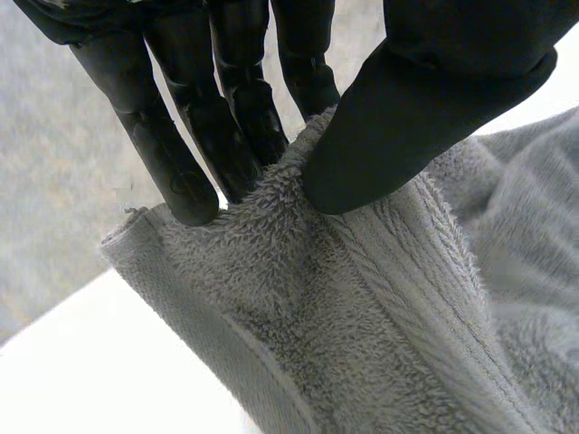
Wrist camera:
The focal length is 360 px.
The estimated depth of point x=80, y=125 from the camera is 0.56 m.
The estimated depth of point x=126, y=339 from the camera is 0.43 m.
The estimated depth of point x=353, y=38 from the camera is 0.76 m.
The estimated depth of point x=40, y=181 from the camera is 0.55 m.
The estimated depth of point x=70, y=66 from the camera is 0.54 m.
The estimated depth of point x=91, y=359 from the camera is 0.43 m.
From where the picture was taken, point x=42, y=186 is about 0.56 m away.
